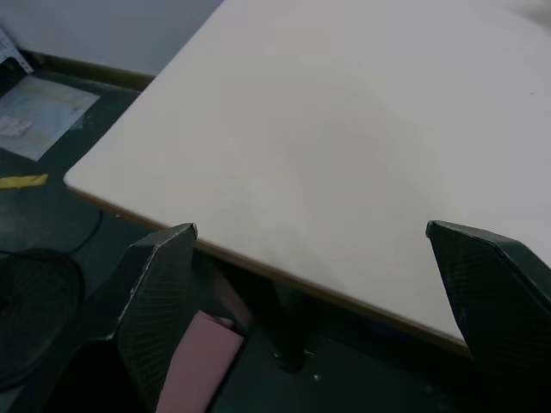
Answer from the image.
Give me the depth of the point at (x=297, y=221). roughly 169 millimeters
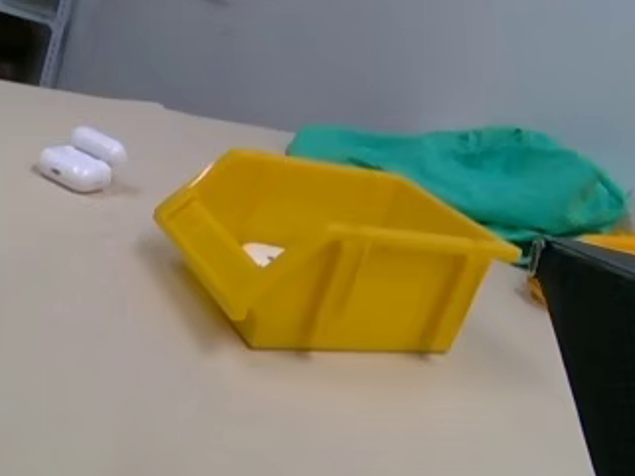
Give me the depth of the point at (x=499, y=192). roughly 842 millimeters
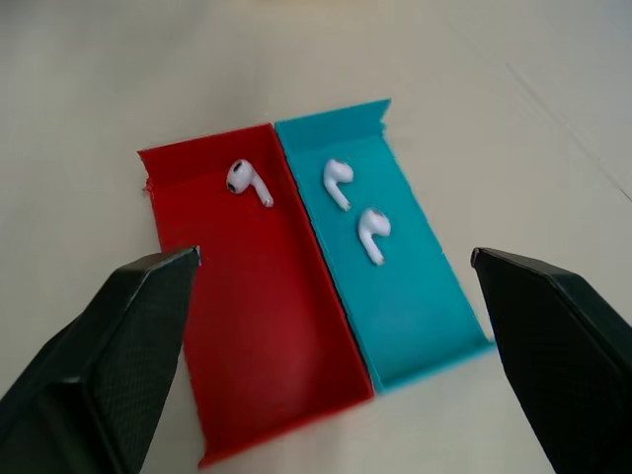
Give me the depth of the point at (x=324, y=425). roughly 193 millimeters
